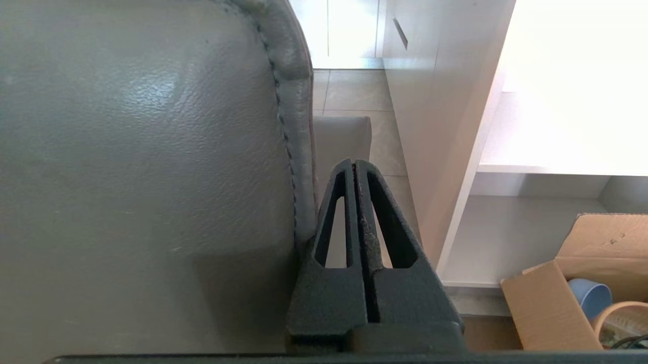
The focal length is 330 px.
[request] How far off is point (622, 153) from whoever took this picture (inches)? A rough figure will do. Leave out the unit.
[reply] 21
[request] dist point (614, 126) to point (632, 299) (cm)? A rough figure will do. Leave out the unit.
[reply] 33
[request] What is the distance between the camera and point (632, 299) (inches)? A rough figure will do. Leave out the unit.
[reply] 25
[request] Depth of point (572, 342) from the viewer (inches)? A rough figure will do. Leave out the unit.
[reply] 22
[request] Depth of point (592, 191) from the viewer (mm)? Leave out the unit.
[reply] 871
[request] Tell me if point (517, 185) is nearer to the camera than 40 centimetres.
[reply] nope
